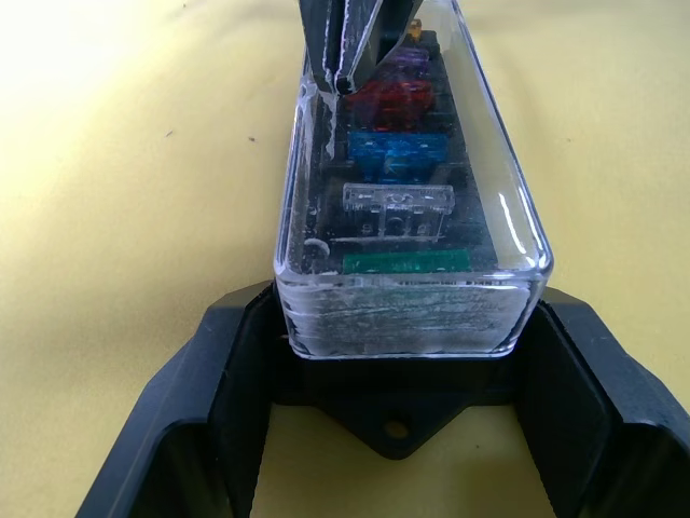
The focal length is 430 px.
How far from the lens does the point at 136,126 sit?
0.160 metres

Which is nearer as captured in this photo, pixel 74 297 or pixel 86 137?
pixel 74 297

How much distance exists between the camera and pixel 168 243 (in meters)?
0.121

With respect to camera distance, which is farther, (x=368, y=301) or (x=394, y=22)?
(x=394, y=22)

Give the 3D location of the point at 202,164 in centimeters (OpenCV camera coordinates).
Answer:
(-4.8, -3.1, 14.3)

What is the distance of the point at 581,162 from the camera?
13.6 centimetres

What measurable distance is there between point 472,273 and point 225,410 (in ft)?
0.131

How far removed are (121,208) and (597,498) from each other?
13.8 cm

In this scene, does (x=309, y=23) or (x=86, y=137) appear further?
(x=86, y=137)

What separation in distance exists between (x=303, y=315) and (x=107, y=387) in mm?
60

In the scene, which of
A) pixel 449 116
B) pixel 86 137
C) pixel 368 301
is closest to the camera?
pixel 368 301

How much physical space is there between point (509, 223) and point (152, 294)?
0.291ft

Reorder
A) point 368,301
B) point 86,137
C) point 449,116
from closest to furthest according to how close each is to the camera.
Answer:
point 368,301, point 449,116, point 86,137

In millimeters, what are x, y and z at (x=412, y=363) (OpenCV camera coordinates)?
(11, 18, 72)

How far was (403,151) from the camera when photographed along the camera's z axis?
8.7cm

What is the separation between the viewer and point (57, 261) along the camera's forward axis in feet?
0.394

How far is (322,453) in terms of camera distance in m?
0.086

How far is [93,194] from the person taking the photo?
13.8cm

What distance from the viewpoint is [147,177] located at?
14.1 centimetres

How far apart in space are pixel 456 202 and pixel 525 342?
0.029 m

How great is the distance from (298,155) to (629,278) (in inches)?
3.51

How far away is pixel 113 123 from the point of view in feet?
0.535

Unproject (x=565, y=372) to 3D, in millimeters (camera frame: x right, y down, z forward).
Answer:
(34, 18, 65)
